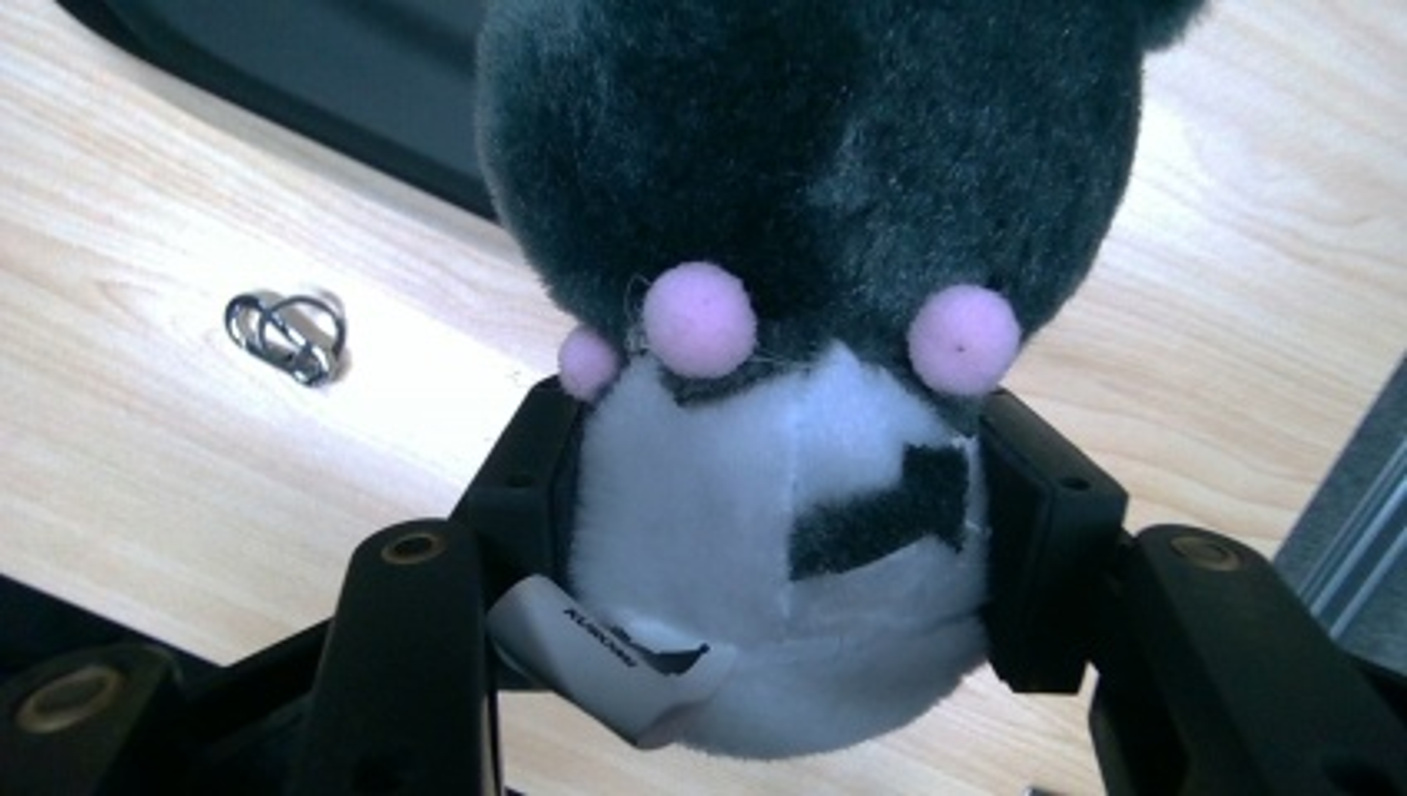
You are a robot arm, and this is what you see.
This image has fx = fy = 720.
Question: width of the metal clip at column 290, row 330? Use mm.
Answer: 28 millimetres

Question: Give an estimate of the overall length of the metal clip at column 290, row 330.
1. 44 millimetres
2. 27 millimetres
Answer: 1

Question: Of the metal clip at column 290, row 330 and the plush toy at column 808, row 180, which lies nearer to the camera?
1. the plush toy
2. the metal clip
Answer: 1

